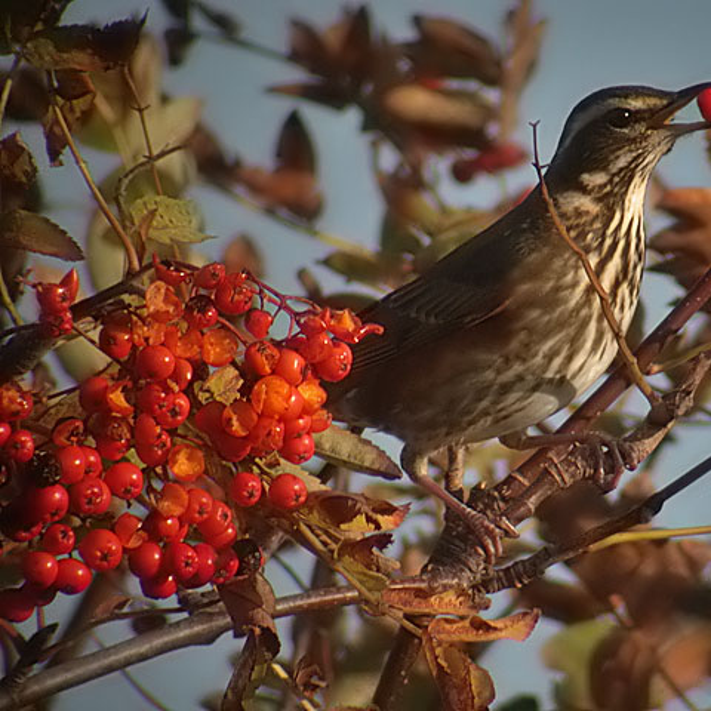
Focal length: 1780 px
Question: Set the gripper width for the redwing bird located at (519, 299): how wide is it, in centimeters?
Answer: 6.0 cm

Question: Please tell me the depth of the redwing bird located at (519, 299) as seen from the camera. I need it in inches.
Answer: 21.8 in

